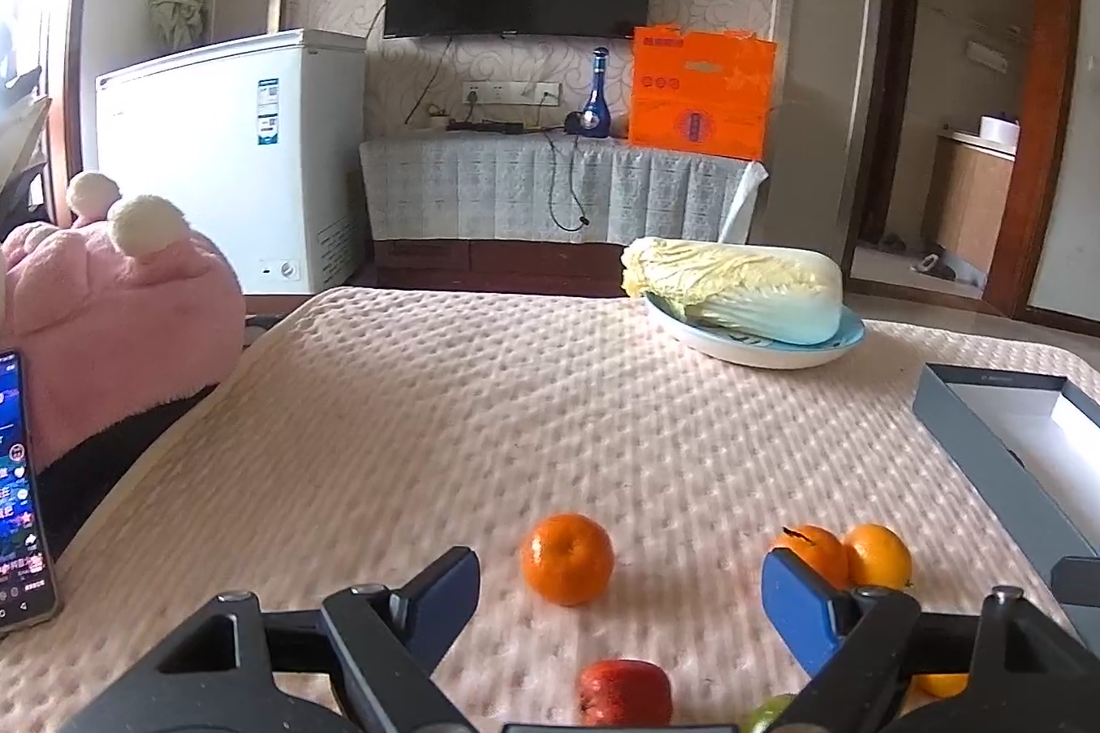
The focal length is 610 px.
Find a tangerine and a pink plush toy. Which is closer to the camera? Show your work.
Tangerine: pixel (567, 558), depth ≈ 24.6 cm
Pink plush toy: pixel (112, 314), depth ≈ 27.6 cm
Depths: 24.6 < 27.6
Answer: tangerine
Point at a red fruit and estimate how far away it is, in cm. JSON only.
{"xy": [623, 692], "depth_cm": 19.0}
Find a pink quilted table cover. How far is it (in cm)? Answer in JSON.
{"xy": [477, 411], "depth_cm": 39.6}
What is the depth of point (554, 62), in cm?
185.7
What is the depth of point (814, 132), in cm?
196.7
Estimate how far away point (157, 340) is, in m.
0.299
